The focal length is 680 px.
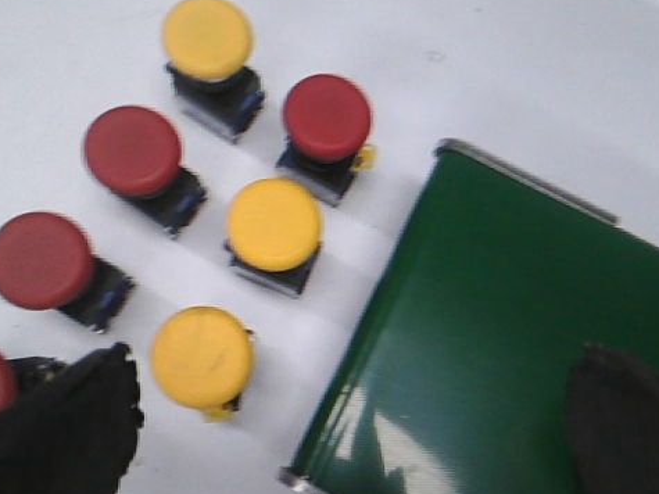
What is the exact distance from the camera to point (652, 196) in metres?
0.368

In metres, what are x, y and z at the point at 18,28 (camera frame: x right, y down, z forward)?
(-0.162, -0.115, 0.367)

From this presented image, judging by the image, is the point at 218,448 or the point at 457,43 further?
the point at 457,43

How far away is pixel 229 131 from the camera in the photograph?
34.0 centimetres

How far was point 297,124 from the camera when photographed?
28.4cm

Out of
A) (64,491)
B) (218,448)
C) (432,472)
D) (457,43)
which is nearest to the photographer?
(64,491)

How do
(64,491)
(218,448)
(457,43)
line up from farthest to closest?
(457,43) → (218,448) → (64,491)

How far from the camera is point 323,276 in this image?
1.130 feet

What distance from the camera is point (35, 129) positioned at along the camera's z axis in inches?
13.95

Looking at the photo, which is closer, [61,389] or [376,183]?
[61,389]

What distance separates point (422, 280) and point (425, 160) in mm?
107

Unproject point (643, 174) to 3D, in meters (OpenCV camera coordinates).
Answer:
(0.172, -0.040, 0.371)

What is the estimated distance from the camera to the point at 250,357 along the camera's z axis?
0.262 metres

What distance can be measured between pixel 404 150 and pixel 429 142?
15 millimetres

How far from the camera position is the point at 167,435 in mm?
323

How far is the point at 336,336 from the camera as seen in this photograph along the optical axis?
1.107ft

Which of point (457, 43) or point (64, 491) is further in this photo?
point (457, 43)

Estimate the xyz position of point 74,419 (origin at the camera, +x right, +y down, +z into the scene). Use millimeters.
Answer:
(-34, 23, 93)

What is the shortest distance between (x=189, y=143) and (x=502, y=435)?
0.211 metres

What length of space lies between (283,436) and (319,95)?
159mm

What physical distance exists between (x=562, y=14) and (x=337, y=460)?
28.7 cm

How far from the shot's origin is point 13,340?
0.330 meters

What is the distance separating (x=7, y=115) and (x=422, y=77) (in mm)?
217
